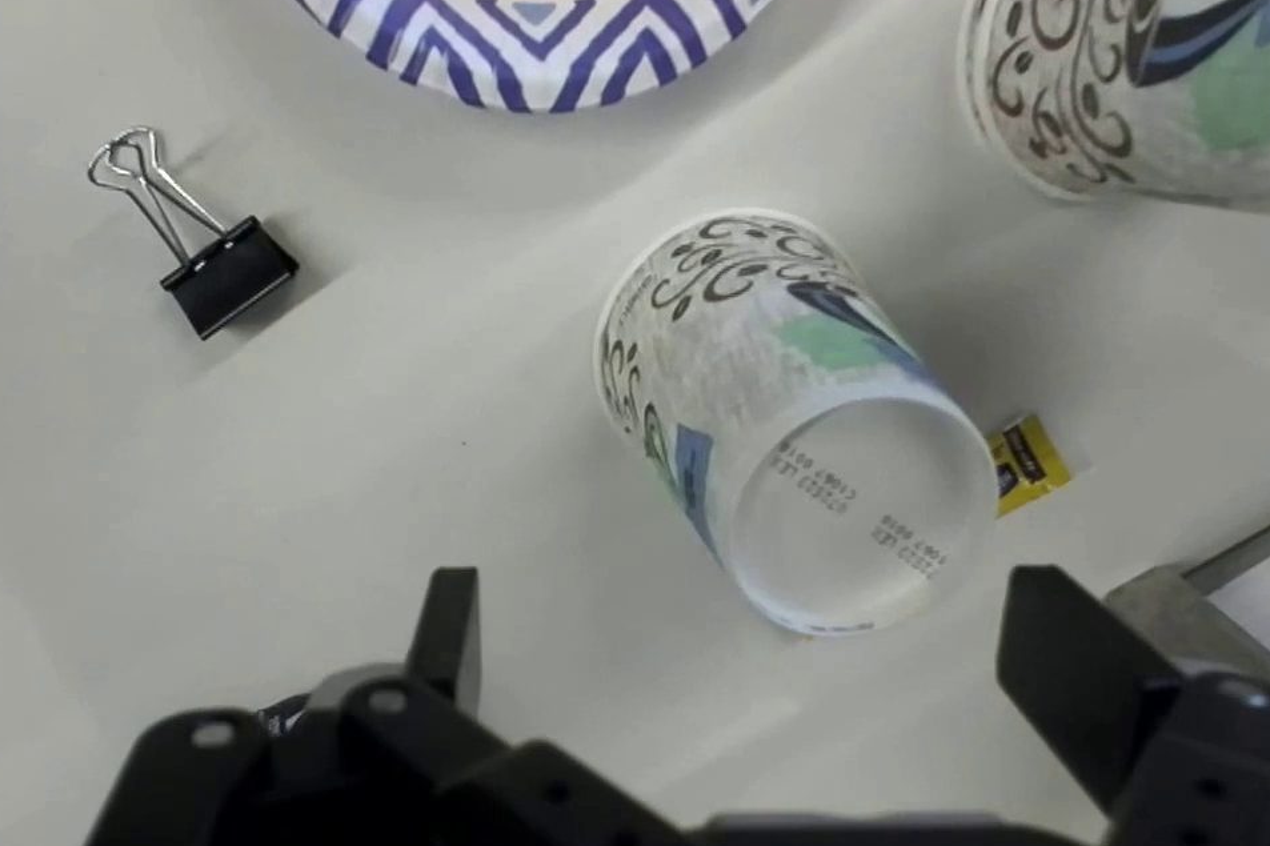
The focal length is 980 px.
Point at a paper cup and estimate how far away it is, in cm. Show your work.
Pixel: (802, 434)
Edge pixels: (683, 508), (903, 339)
Apparent size = √((903 - 683)² + (508 - 339)²) = 277 px
True size ≈ 6.3 cm
Depth = focal length · true size / apparent size = 980 · 6.3 / 277 = 22.3 cm
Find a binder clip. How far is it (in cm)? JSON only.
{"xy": [240, 268], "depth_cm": 27.3}
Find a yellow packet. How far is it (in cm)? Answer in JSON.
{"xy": [1033, 472], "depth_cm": 33.5}
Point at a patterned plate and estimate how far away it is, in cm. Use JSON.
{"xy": [531, 52], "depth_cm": 23.9}
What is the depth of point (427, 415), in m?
0.309
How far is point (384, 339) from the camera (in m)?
0.297
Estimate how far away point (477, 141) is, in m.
0.274
